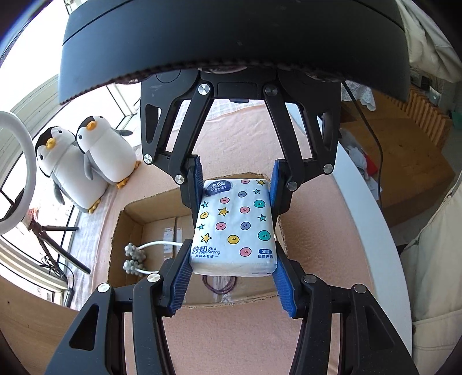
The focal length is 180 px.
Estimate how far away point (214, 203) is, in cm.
12.5
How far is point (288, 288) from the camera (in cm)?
7.3
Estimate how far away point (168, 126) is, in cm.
9.5
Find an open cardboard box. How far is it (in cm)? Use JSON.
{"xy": [130, 219], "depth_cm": 32.2}
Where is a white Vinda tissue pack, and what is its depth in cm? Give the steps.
Position in the image: (235, 225)
Endpoints: (195, 227), (273, 227)
Size in pixels = 273 − 195 = 78 px
Actual size ≈ 5.0 cm
Depth = focal length × actual size / size in pixels = 180 × 5.0 / 78 = 11.5 cm
